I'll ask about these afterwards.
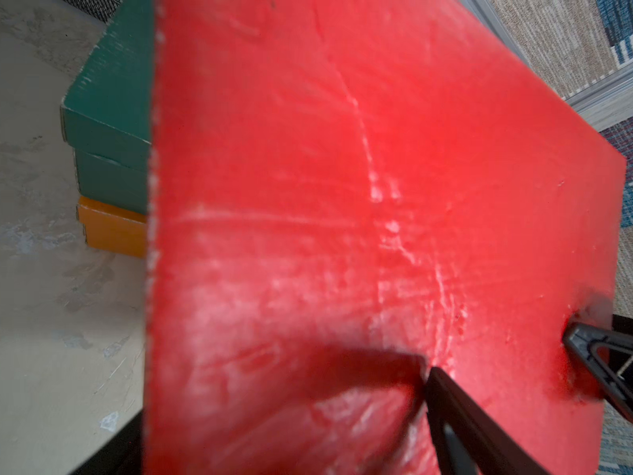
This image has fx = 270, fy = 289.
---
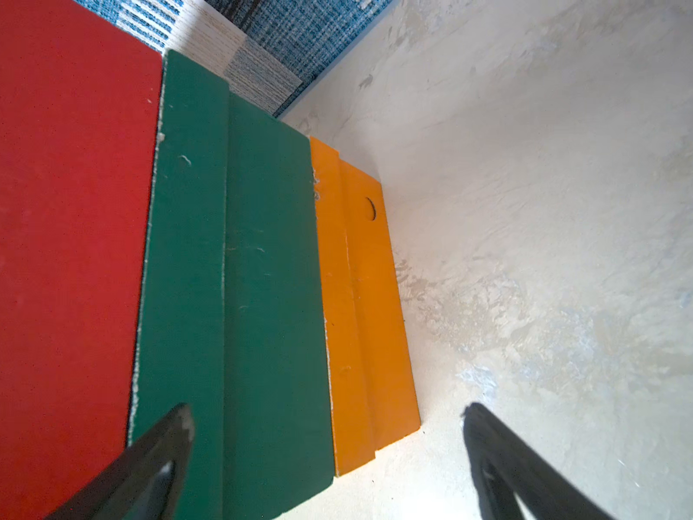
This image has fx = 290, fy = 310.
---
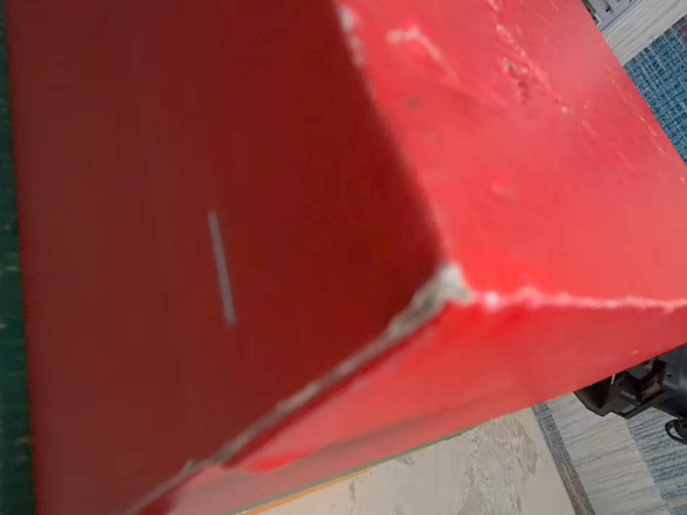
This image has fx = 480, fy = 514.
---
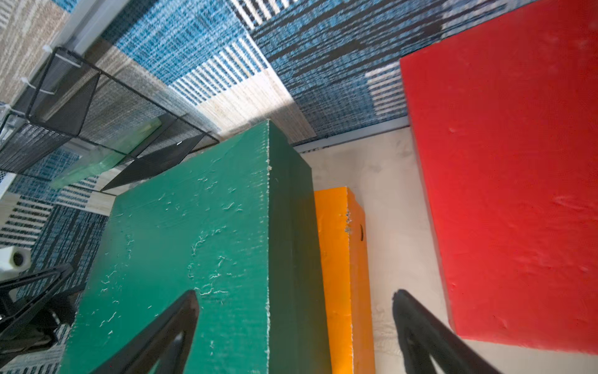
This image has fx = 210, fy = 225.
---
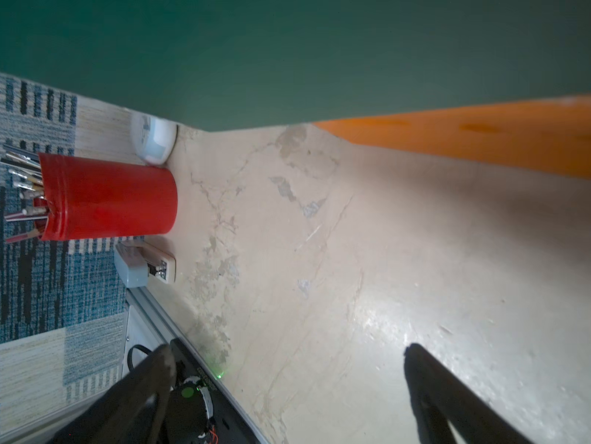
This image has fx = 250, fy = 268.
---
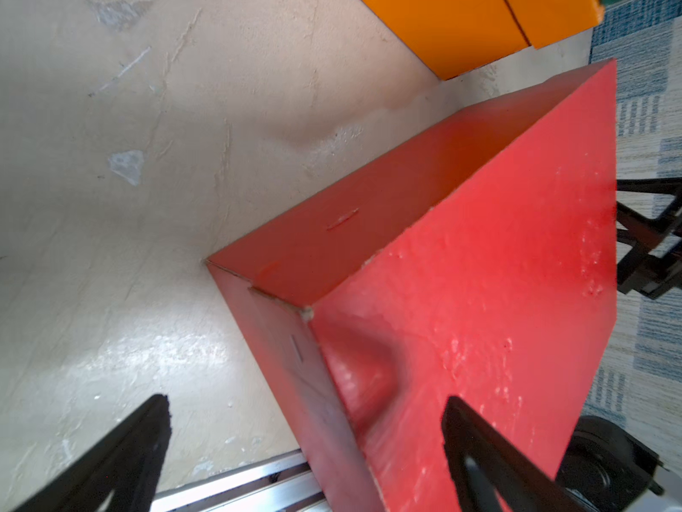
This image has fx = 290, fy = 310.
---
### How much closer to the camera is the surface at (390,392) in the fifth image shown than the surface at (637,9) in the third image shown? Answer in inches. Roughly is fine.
20

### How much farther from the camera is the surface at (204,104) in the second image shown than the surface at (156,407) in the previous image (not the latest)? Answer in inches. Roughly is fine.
4

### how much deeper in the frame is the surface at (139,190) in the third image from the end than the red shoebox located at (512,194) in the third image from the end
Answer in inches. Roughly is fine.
5

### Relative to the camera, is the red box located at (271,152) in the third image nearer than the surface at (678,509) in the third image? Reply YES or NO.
YES

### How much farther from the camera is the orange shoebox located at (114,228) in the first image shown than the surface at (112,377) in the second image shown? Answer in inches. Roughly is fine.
6

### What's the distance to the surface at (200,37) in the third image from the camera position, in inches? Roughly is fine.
3

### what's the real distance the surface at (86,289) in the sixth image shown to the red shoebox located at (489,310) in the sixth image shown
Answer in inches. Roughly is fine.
8

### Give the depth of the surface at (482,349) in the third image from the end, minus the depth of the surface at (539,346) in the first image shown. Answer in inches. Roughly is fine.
4

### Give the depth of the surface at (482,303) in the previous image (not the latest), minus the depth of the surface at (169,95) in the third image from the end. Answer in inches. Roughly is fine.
-11

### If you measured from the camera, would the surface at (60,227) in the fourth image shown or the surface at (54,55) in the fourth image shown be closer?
surface at (54,55) in the fourth image shown

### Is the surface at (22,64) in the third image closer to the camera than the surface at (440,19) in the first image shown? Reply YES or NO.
NO

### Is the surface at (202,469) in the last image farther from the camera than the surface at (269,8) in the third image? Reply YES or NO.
YES

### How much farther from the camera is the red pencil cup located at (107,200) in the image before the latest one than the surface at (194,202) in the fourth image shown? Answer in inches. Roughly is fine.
3

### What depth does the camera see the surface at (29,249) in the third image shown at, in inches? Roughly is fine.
5

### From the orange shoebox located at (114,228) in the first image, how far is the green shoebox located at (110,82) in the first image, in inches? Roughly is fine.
6

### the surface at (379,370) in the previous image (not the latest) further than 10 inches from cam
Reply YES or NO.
NO

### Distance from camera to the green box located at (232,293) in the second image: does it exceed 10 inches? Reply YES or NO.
NO

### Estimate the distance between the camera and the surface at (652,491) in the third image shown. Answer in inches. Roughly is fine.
26

